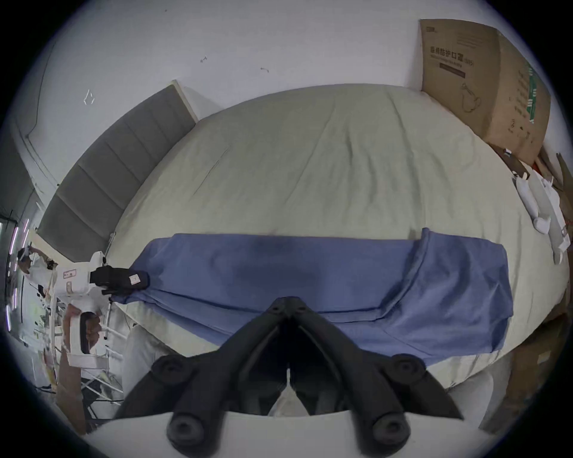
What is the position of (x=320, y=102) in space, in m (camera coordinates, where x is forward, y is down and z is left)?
(0.514, -0.478, -0.129)

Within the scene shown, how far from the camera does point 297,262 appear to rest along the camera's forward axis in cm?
21.2

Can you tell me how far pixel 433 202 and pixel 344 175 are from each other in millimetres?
163

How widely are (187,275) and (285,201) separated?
0.201 m

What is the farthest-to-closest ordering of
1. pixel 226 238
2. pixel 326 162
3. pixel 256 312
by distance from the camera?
pixel 326 162
pixel 226 238
pixel 256 312

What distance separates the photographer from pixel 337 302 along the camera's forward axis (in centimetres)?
17.5

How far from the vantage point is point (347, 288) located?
7.07 inches

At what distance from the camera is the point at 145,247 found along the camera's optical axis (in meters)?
0.317

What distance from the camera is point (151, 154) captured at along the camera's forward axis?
0.641 meters

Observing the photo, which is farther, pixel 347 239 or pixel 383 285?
pixel 347 239

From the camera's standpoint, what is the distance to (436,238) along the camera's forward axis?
0.556 feet

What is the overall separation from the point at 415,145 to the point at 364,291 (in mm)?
352

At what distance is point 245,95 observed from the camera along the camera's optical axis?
0.810 metres

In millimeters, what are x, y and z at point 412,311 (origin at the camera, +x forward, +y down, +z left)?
(138, 90, -139)

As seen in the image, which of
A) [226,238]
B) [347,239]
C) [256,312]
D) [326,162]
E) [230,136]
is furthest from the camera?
[230,136]

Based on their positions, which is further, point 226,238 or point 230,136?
point 230,136

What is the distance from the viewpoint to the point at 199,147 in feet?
1.810

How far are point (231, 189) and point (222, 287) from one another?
8.04 inches

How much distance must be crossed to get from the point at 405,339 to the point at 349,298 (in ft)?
0.272

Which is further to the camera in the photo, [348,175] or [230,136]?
[230,136]

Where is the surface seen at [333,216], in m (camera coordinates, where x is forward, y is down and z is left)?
(0.240, -0.018, -0.069)

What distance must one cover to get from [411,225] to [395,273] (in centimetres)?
8.1

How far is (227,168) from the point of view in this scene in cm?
38.6
